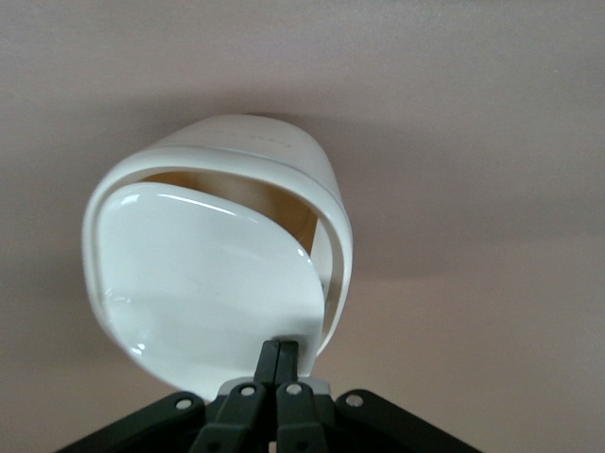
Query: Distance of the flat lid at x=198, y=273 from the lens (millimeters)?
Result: ~170 millimeters
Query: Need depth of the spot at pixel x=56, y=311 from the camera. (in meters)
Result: ~0.364 meters
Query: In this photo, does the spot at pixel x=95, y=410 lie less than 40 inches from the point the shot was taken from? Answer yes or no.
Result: Yes
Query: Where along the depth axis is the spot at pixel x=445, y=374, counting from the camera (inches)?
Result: ~15.5 inches
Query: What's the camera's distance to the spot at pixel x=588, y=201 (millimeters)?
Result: ~300 millimeters
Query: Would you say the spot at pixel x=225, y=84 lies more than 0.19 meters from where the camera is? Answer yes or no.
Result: Yes
